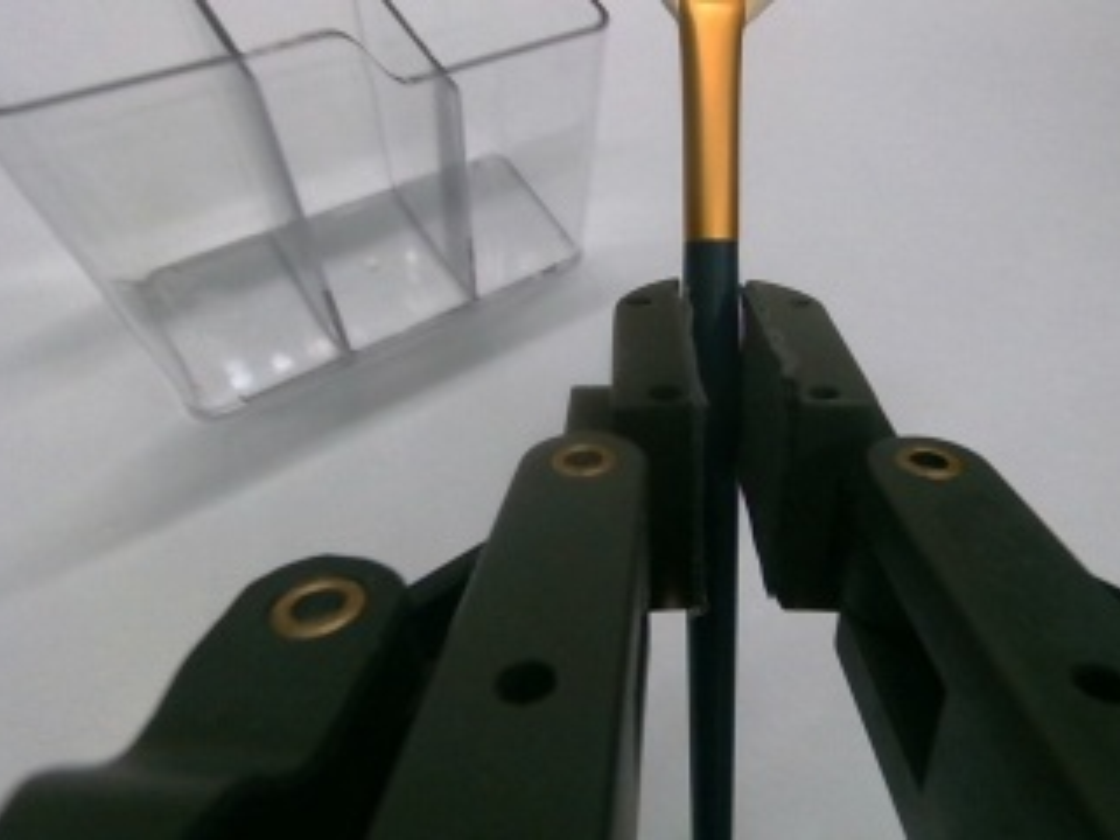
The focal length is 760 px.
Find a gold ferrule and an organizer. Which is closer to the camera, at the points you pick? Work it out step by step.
Gold ferrule: pixel (712, 47), depth ≈ 10.3 cm
Organizer: pixel (299, 166), depth ≈ 16.1 cm
Compare the depths: 10.3 < 16.1
Closer to the camera: gold ferrule
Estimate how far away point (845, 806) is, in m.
0.185
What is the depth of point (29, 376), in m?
0.206
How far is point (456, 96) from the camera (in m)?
0.171
